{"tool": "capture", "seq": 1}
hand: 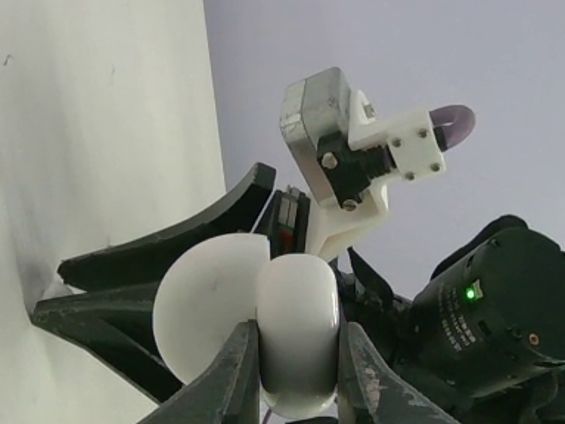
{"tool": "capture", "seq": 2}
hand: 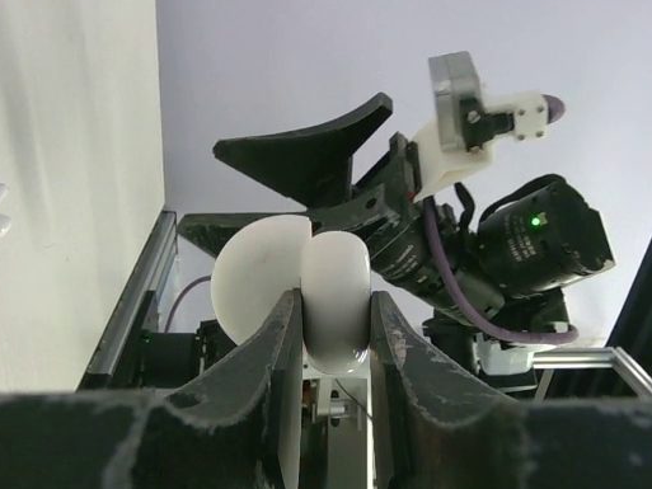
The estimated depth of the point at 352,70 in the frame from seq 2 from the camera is 74 centimeters.
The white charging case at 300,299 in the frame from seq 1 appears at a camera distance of 13 centimeters.
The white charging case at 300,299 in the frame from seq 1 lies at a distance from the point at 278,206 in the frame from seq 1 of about 13 centimeters.
